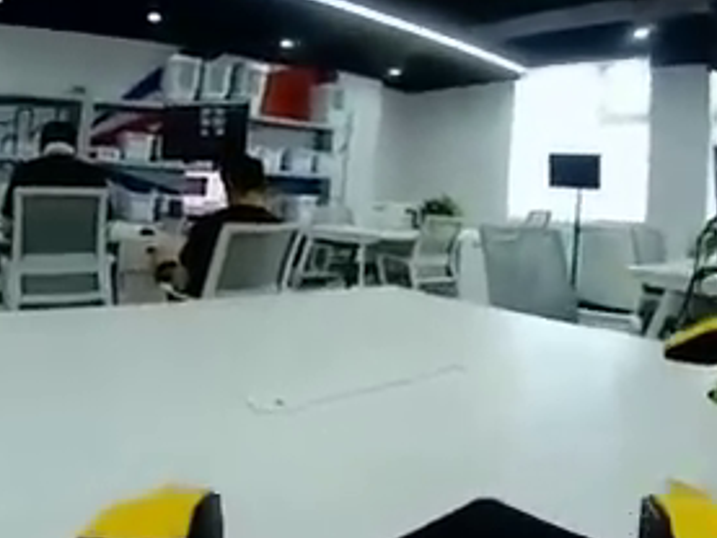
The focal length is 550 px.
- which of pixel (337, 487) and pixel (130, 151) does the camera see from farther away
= pixel (130, 151)
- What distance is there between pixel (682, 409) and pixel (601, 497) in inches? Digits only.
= 7.9
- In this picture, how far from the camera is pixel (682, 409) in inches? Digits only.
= 17.1
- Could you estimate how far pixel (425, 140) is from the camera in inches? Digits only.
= 195.1
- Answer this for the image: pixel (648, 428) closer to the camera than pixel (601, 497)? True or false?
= False.
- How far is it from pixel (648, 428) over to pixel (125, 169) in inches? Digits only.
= 91.5
